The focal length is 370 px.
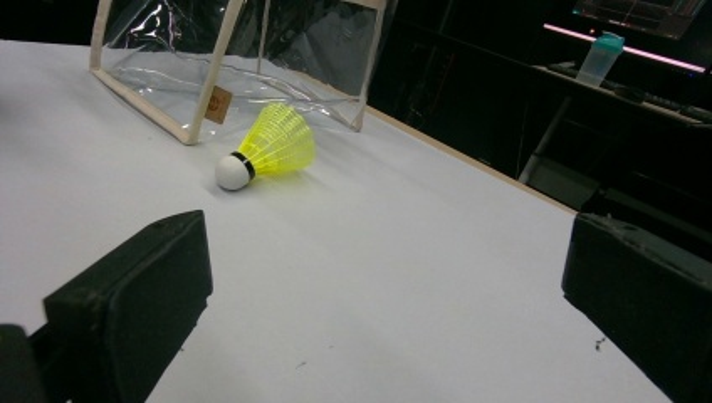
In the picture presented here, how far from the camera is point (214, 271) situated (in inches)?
8.41

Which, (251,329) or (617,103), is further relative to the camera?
(617,103)

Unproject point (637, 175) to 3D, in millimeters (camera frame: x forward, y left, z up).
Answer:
(1175, -915, 83)

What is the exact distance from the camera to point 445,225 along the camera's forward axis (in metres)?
0.332

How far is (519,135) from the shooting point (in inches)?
69.76

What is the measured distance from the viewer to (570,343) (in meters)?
0.243

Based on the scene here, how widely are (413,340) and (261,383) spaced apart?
0.089 m

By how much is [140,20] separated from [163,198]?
0.872 ft

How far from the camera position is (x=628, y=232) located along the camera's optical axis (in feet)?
0.246

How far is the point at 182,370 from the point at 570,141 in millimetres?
1712

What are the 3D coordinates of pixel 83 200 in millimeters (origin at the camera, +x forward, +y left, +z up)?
(235, 176, 0)

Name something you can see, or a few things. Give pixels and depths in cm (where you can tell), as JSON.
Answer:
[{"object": "teal-lidded bottle", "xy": [603, 56], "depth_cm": 113.1}, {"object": "bag", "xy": [235, 51]}, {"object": "shuttlecock", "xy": [266, 148], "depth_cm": 29.5}]

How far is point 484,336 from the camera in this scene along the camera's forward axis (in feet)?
0.746

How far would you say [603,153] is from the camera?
1.479 m

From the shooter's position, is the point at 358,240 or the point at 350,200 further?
the point at 350,200

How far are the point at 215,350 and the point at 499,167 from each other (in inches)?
75.55

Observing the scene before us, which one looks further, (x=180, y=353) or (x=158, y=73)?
(x=158, y=73)

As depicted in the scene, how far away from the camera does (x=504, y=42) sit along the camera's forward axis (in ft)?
5.111
